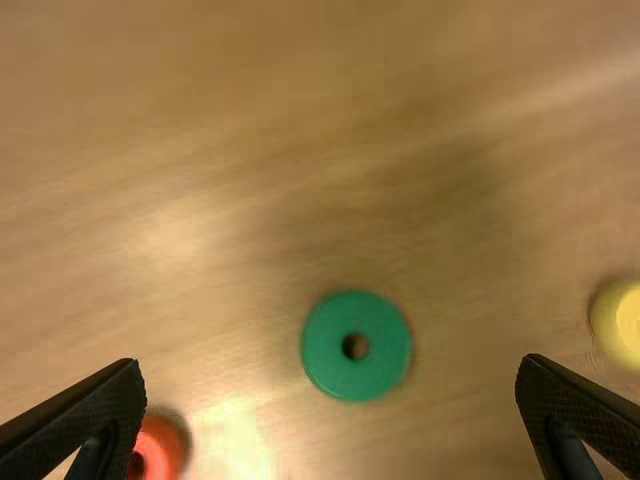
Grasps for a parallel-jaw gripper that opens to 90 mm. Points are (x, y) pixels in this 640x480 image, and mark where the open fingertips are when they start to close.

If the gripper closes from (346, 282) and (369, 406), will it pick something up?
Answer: Yes

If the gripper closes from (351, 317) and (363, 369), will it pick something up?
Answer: No

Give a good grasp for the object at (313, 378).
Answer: [[292, 385], [411, 302]]

